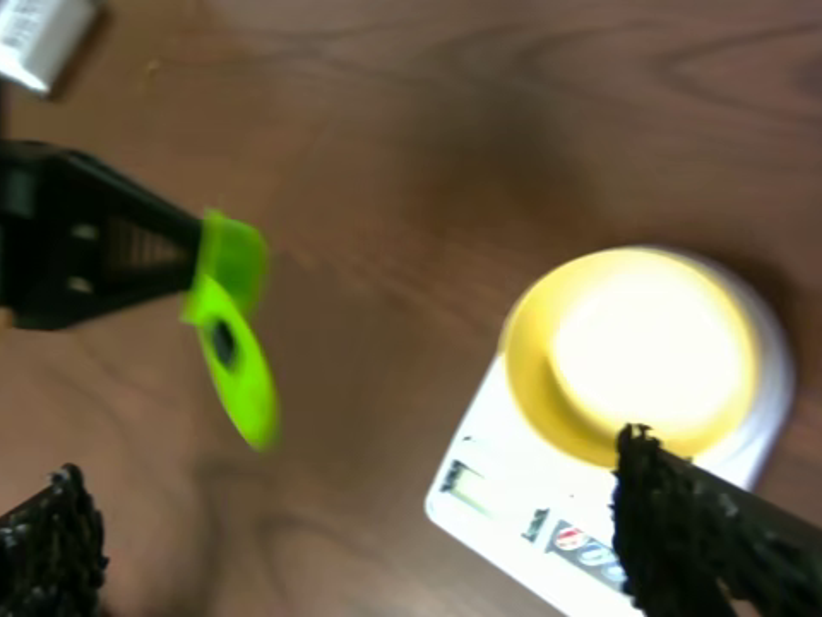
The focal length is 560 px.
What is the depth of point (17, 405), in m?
0.705
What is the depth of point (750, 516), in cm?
6.6
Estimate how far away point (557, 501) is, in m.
0.330
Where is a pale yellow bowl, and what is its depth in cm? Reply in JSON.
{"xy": [627, 340], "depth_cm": 32.0}
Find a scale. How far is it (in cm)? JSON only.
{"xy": [518, 499], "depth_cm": 34.3}
